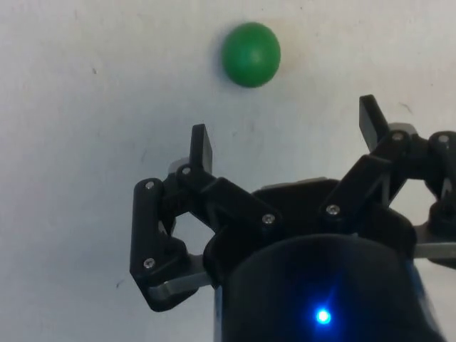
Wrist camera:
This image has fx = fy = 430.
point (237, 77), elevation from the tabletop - 4 cm
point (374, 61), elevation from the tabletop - 0 cm
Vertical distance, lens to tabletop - 32 cm
